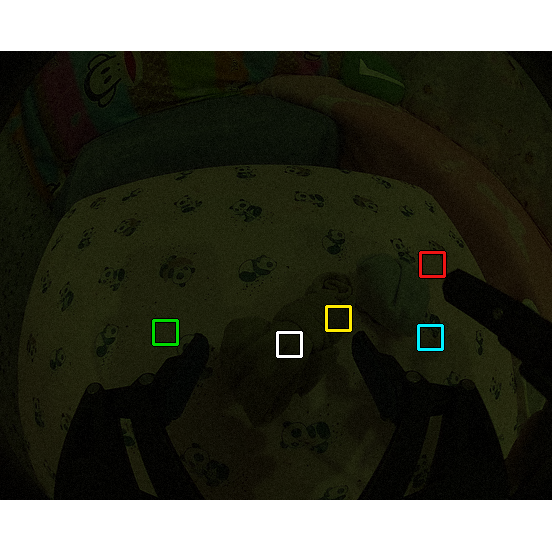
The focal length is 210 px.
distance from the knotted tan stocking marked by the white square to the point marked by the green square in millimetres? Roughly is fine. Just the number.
97
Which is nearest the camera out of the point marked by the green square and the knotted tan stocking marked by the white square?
knotted tan stocking marked by the white square
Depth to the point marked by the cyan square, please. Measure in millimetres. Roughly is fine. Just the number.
157
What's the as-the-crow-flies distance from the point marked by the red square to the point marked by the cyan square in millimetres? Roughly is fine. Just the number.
92
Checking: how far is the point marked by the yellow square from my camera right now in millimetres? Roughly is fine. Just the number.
120
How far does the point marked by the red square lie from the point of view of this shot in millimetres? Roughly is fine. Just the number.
203
